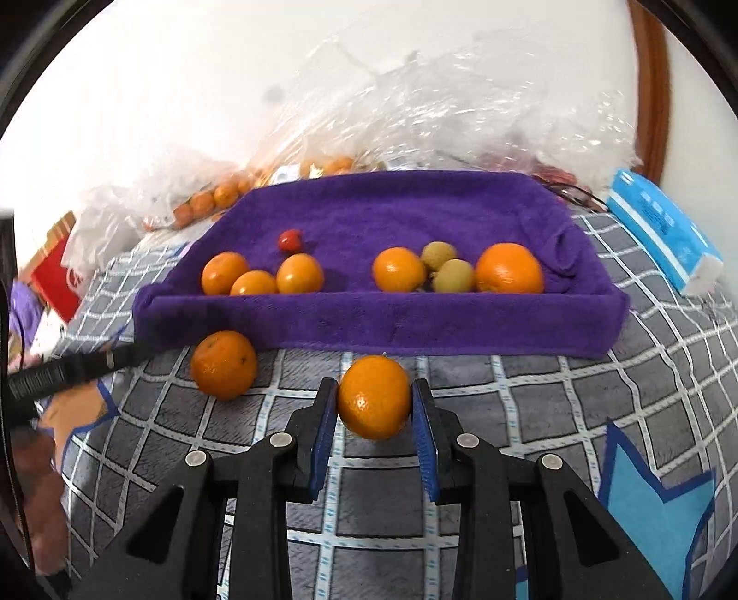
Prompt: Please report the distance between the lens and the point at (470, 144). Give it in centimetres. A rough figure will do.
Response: That's 27 centimetres.

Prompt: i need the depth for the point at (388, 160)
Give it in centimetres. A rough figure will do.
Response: It's about 31 centimetres away.

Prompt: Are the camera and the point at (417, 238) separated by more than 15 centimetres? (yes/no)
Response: Yes

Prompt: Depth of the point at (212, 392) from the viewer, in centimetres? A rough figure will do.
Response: 14 centimetres or so.

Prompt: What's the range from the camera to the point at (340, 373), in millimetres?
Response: 155 millimetres.

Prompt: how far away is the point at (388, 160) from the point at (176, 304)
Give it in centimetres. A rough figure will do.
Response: Around 28 centimetres, point to point.

